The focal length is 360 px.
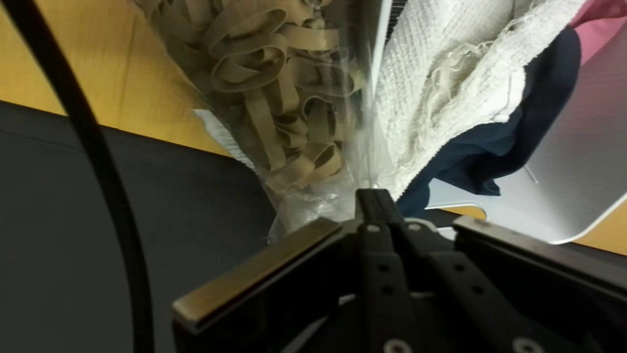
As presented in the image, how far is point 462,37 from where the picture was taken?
10.83 inches

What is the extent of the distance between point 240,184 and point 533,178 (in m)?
0.398

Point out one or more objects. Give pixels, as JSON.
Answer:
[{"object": "bands", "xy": [245, 68]}]

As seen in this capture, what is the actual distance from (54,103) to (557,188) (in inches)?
23.78

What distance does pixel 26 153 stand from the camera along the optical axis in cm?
43.4

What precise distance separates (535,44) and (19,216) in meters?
0.586

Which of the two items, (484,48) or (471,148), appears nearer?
(484,48)

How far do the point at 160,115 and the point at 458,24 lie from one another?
33.8 cm

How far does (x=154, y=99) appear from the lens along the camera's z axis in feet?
1.364

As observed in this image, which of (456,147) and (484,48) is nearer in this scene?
(484,48)

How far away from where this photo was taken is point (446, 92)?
0.288 metres

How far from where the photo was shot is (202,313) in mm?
85

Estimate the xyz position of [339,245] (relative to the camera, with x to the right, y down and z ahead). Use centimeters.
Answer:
(0.9, 2.4, 12.2)

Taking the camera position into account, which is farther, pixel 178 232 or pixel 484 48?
pixel 178 232

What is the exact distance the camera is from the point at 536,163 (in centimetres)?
46.3

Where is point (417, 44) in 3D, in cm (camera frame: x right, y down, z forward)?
(7.5, -9.4, 25.7)

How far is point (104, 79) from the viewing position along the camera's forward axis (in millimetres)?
389

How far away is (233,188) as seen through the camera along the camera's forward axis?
51.0 centimetres
